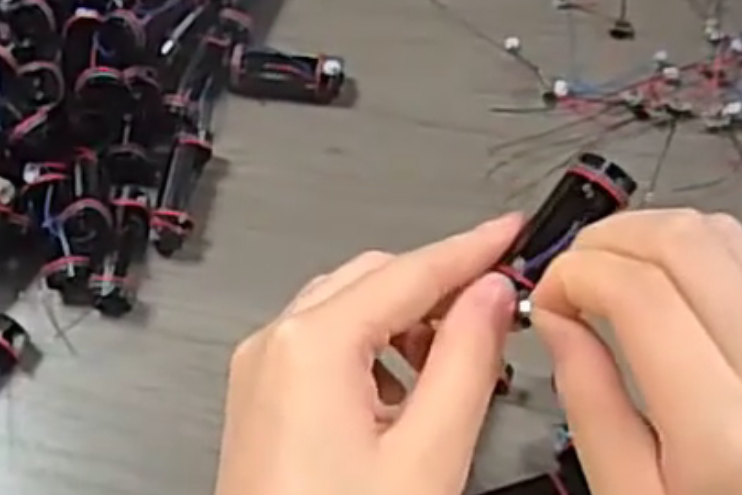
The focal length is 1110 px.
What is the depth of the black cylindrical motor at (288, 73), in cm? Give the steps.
Endpoints: (229, 70), (347, 81)
Actual size ≈ 4.9 cm
Apparent size = √((347 - 229)² + (81 - 70)²) = 119 px
Distance from the camera = focal length × actual size / apparent size = 1110 × 4.9 / 119 = 45.7 cm
